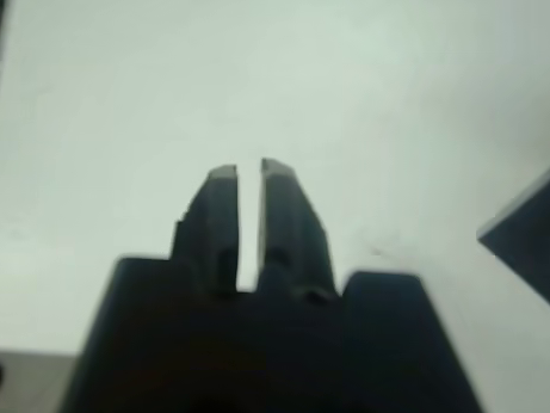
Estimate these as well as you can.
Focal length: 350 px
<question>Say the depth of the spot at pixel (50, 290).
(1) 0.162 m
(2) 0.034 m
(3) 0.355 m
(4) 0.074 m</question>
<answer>3</answer>
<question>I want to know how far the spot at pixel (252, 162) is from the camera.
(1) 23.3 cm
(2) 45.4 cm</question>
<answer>1</answer>
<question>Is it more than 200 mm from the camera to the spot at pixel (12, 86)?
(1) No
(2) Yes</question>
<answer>2</answer>
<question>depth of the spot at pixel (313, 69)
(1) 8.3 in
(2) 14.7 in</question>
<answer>1</answer>
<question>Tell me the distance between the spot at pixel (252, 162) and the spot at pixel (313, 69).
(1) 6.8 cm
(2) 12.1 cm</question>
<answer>1</answer>
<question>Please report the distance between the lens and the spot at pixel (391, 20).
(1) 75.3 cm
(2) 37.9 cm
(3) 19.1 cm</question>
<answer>3</answer>
